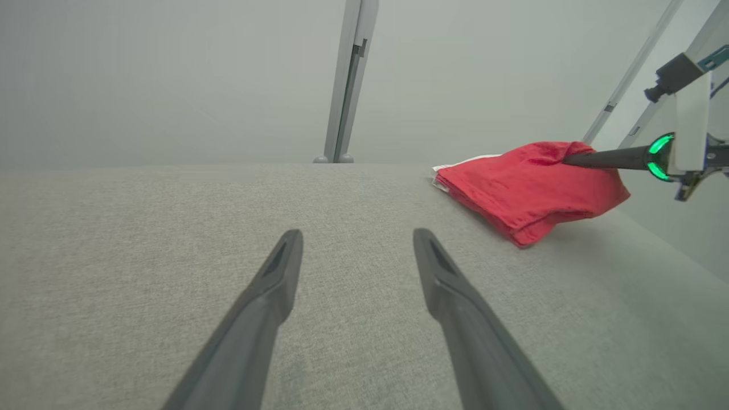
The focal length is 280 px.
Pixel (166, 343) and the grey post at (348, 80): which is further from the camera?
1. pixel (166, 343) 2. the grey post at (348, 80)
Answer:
2.
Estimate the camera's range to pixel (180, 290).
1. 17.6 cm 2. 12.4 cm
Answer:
1.
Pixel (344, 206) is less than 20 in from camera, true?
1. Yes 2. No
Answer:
1.
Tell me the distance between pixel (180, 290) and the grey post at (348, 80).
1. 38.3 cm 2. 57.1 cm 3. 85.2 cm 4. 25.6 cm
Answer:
2.
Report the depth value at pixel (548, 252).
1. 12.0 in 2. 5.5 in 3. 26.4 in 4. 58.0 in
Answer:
1.
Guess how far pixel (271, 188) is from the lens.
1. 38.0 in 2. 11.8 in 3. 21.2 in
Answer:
2.
